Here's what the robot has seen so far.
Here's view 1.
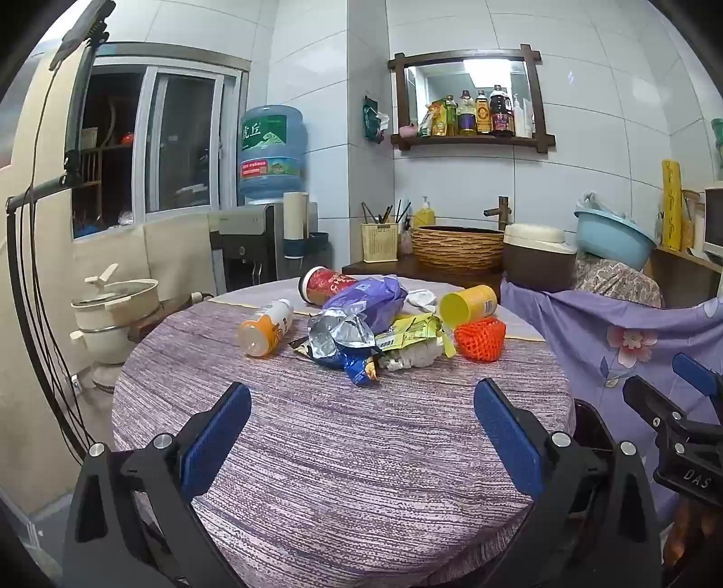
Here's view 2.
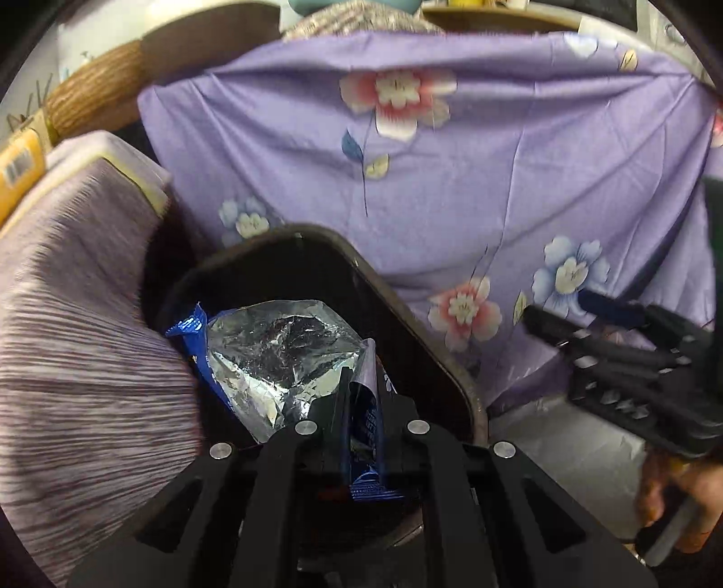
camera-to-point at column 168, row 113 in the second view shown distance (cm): 29.1
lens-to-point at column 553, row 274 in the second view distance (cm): 35.0
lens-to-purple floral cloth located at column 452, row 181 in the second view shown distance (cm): 35.4
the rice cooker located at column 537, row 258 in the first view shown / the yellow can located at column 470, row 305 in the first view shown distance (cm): 38.0
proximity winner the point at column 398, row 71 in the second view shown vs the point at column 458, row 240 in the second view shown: point at column 398, row 71 in the second view shown
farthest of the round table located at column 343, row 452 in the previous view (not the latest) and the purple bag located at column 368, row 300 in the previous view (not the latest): purple bag
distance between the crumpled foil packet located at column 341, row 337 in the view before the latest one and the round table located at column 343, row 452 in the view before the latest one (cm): 14.6
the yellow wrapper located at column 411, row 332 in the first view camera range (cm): 36.1
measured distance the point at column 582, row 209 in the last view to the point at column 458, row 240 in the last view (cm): 19.0
